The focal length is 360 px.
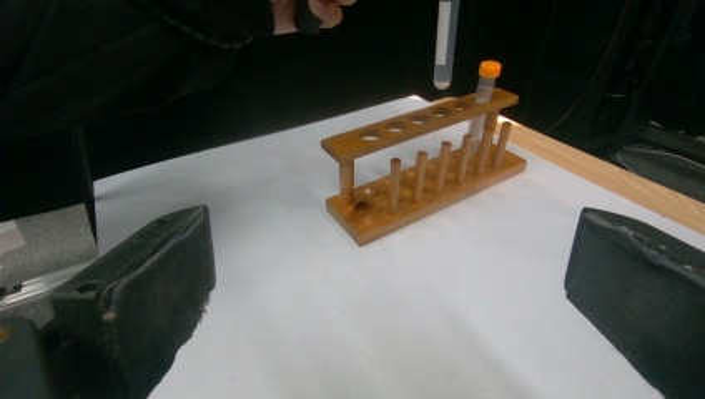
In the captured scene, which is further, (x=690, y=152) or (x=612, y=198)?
(x=690, y=152)

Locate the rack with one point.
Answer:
(424, 167)

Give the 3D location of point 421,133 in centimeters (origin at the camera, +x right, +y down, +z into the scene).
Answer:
(6.9, -6.5, 35.2)

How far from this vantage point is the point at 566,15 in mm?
1191

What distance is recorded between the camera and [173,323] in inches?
2.80

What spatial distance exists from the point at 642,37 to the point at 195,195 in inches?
73.42

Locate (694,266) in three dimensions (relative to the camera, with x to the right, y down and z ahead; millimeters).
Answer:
(58, 11, 60)

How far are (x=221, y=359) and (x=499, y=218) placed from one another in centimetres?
28.5

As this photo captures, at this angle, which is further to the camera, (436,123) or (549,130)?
(549,130)

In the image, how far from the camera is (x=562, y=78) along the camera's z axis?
1.31 m

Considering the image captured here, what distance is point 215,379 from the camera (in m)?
0.24

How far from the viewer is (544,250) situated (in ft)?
1.09

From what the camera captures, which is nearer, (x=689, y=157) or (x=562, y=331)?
(x=562, y=331)

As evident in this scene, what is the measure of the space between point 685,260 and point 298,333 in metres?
0.25

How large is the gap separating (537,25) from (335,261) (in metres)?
1.33

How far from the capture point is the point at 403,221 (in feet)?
1.17

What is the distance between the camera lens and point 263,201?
0.40m

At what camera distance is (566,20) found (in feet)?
3.93

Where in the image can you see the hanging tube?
(444, 40)
